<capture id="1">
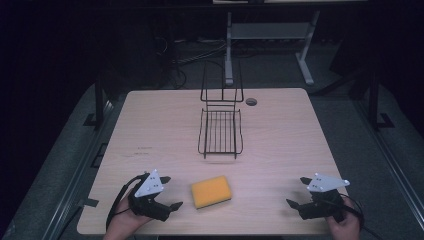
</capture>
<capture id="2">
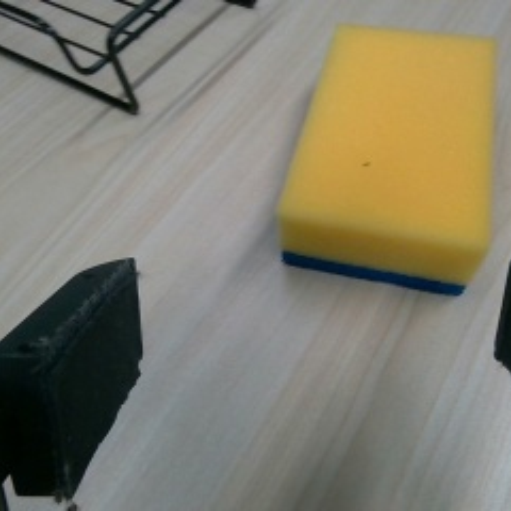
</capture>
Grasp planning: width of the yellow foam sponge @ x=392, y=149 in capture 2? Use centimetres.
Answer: 6.7cm
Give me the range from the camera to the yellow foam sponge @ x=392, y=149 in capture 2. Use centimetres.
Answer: 16.4cm
